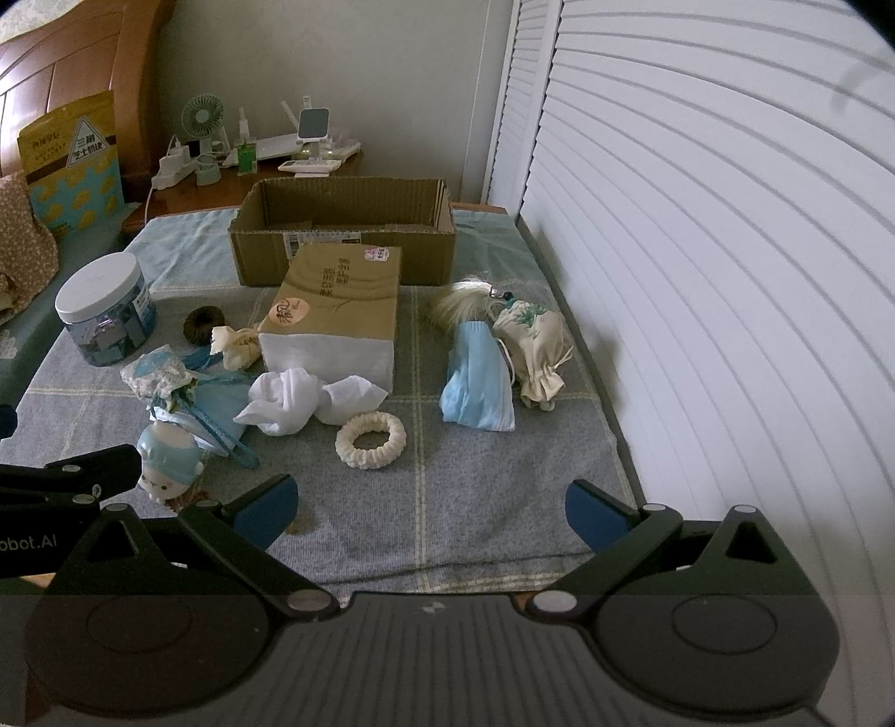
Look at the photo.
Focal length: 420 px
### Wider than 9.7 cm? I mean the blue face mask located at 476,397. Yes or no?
No

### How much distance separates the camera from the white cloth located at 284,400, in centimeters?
26 cm

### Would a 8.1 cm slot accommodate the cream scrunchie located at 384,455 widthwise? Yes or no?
Yes

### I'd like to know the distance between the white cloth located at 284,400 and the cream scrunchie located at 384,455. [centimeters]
8 cm

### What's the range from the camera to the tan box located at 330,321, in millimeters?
278 mm

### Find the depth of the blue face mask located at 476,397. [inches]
11 in

